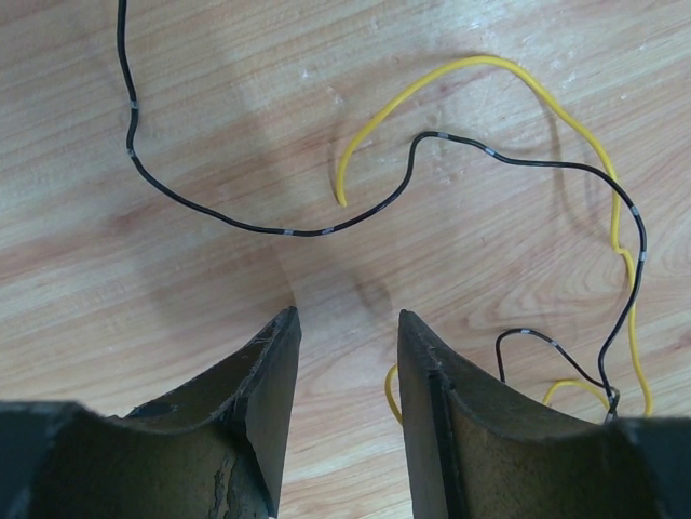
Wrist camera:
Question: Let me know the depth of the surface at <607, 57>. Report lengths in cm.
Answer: 12.5 centimetres

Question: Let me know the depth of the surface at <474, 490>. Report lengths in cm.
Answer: 6.0 centimetres

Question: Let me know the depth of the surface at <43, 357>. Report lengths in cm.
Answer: 14.5 centimetres

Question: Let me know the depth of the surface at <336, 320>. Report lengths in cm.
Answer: 15.6 centimetres

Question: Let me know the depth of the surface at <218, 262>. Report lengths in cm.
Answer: 13.8 centimetres

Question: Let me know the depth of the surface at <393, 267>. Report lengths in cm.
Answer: 14.9 centimetres

